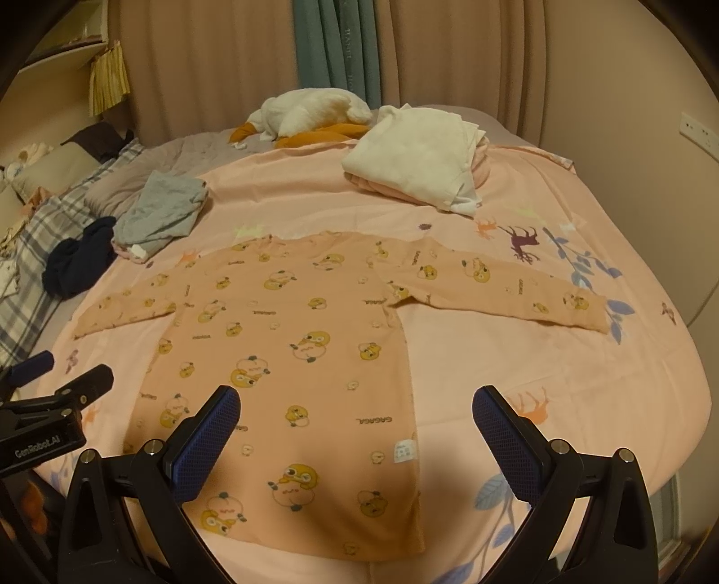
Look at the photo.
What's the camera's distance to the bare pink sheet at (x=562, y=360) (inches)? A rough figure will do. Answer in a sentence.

The z-distance from the camera to the bare pink sheet at (x=562, y=360) is 11 inches.

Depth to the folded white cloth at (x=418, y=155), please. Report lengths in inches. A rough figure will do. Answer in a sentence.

Looking through the camera, the folded white cloth at (x=418, y=155) is about 19 inches away.

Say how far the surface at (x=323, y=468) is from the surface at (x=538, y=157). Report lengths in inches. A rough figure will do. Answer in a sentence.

Measured in 3D, the distance from the surface at (x=323, y=468) to the surface at (x=538, y=157) is 35 inches.

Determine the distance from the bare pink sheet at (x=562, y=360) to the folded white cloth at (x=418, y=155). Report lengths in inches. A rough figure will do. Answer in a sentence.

The folded white cloth at (x=418, y=155) lies at a distance from the bare pink sheet at (x=562, y=360) of about 18 inches.

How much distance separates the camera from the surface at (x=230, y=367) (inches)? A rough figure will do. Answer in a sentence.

Seen from the camera, the surface at (x=230, y=367) lies at a depth of 12 inches.

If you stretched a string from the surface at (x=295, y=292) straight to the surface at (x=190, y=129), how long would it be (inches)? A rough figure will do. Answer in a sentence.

In the real scene, the surface at (x=295, y=292) and the surface at (x=190, y=129) are separated by 56 inches, point to point.

